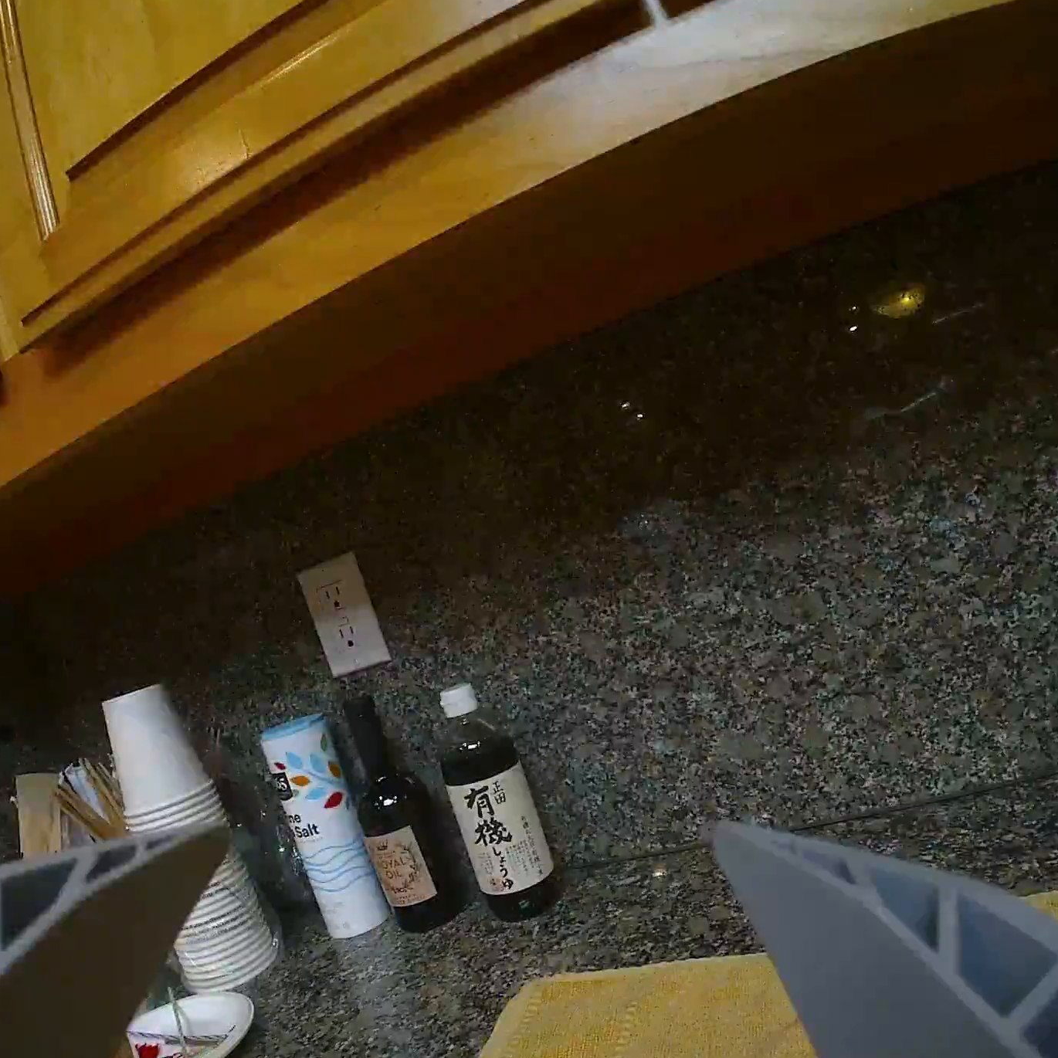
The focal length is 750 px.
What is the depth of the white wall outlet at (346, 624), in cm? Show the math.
Actual span ≈ 11.1 cm
Opposite edges: (324, 562), (362, 668)
Apparent span = √((362 - 324)² + (668 - 562)²) = 113 px
Distance from the camera = focal length · actual span / apparent span = 750 · 11.1 / 113 = 73.7 cm
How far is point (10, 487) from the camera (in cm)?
51.3
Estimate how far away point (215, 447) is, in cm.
59.5
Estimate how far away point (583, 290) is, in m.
0.512
